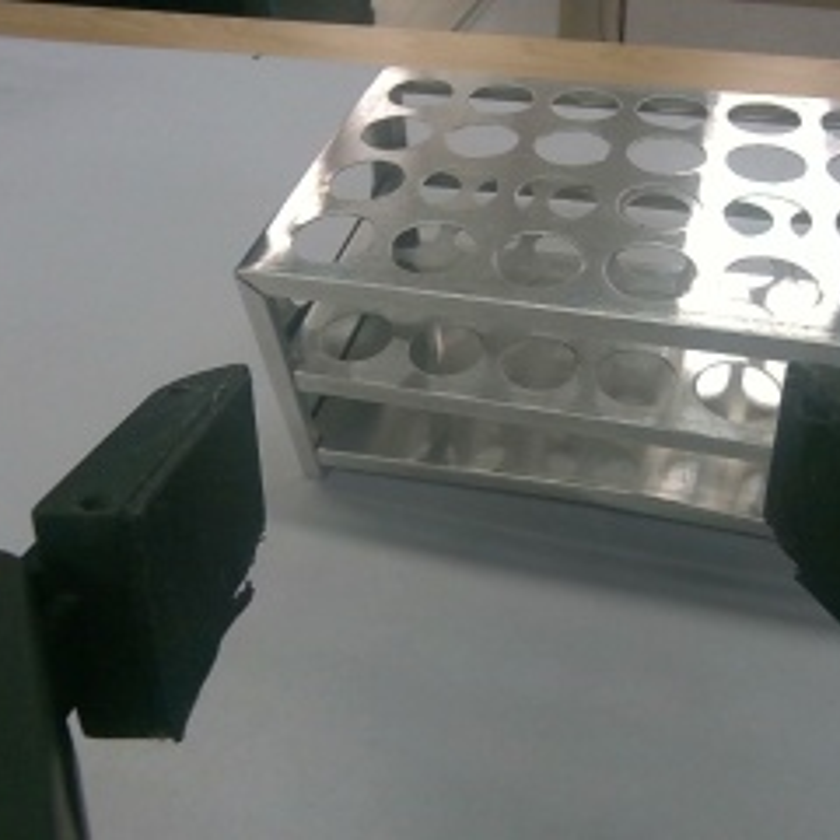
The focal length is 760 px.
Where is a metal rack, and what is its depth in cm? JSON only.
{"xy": [551, 264], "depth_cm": 15.8}
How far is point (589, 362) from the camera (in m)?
0.170
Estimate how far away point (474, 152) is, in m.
0.198
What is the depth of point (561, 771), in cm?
16.1
